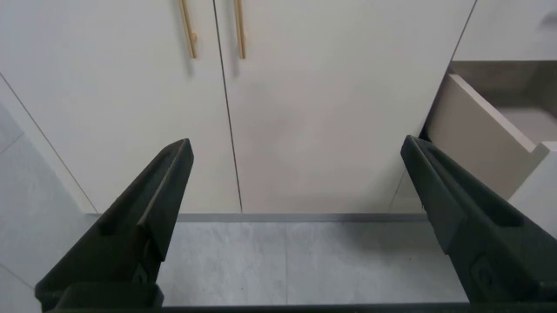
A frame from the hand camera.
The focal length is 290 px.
1. Now find how far the cabinet doors at (x=287, y=96) is from point (x=283, y=149). Use centimeters. No need to be exact.
They're about 13cm apart.
2. Estimate how far from the lens point (x=142, y=17) is. Use centimeters. No need to be exact.
Looks like 43cm.
3. camera to the cabinet doors at (x=287, y=96) distance pls
Use centimeters. No need to be exact.
Maybe 54cm.
4. Along the camera's depth axis, how much farther is point (x=365, y=217) than point (x=218, y=40)? Use centimeters. No need to be exact.
Approximately 43cm.
